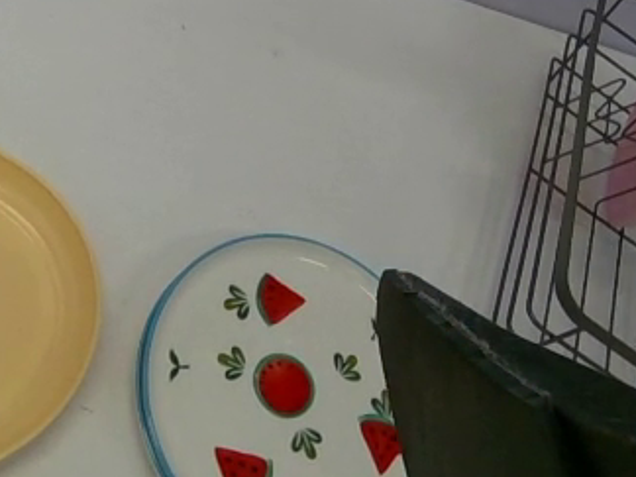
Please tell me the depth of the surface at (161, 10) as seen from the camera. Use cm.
59.1

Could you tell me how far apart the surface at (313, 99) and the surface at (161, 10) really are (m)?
0.140

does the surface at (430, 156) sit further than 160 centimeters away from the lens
no

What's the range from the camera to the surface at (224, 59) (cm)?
60.0

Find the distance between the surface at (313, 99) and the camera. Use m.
0.629

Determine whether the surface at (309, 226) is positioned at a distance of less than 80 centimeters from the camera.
yes

